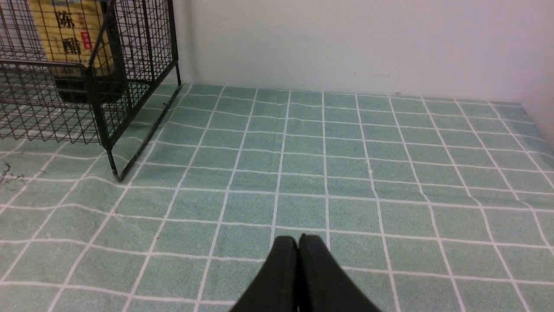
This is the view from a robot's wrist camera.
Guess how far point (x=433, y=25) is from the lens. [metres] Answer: The camera sees point (x=433, y=25) at a depth of 0.511 m.
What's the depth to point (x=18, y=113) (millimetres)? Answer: Point (x=18, y=113) is at a depth of 490 mm.
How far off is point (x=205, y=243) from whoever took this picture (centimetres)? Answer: Point (x=205, y=243) lies at roughly 32.5 cm from the camera.
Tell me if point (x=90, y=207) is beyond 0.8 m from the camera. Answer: no
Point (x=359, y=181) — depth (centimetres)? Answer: The camera is separated from point (x=359, y=181) by 40.4 cm.
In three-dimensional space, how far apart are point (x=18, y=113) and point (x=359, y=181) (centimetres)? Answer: The distance from point (x=18, y=113) to point (x=359, y=181) is 42.4 cm.
